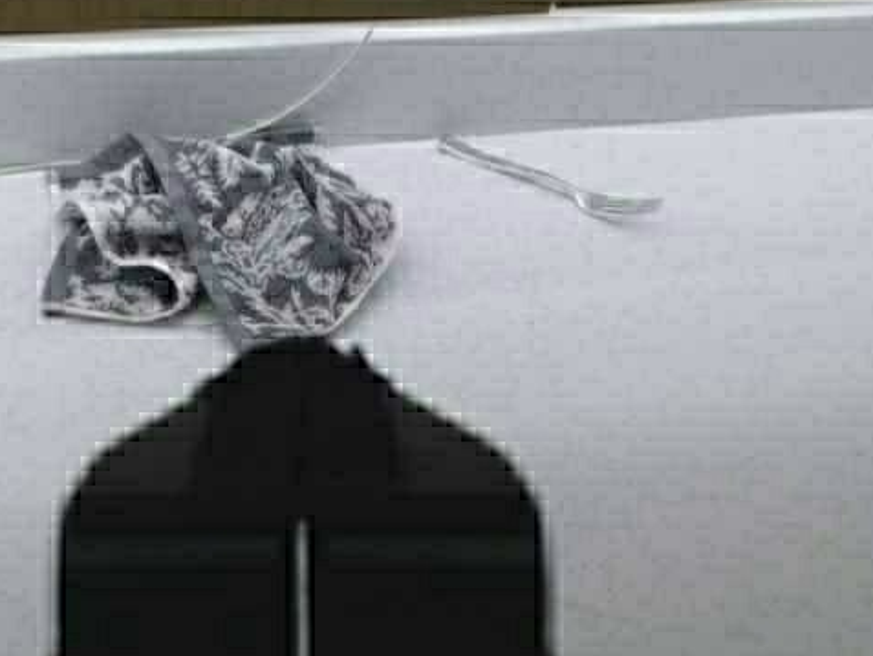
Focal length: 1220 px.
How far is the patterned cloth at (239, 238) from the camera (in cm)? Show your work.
Real size: about 20.7 cm
Edges: (58, 216), (390, 257)
Size in pixels = sqrt((390 - 58)^2 + (257 - 216)^2) = 335 px
Depth = focal length * real size / size in pixels = 1220 * 20.7 / 335 = 75.4 cm
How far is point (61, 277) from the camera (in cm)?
74.1
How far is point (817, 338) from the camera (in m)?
0.784
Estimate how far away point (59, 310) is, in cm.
73.2
